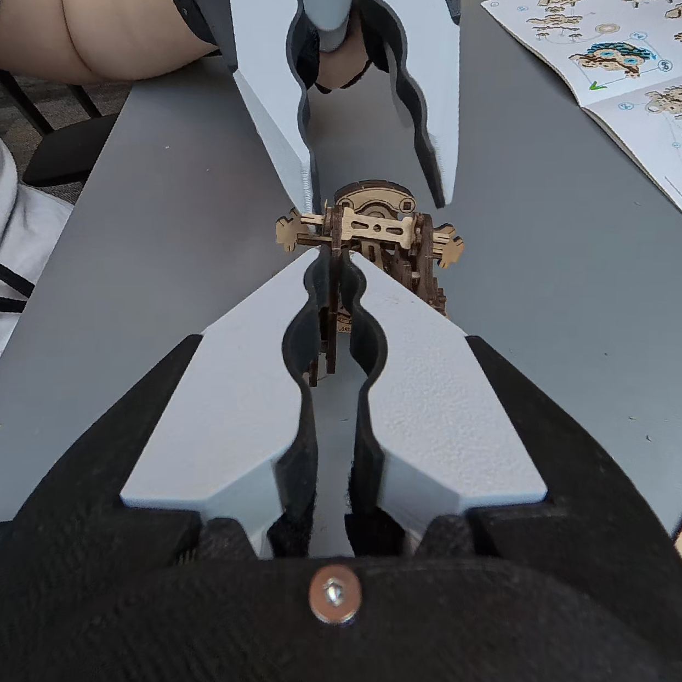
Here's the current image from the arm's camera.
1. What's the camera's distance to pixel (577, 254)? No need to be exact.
0.22 m
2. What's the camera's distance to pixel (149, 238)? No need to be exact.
0.27 m
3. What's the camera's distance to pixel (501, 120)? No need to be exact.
0.26 m
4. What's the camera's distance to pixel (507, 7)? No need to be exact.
0.32 m
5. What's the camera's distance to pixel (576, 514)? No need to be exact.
0.07 m
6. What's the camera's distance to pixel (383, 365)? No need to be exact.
0.09 m
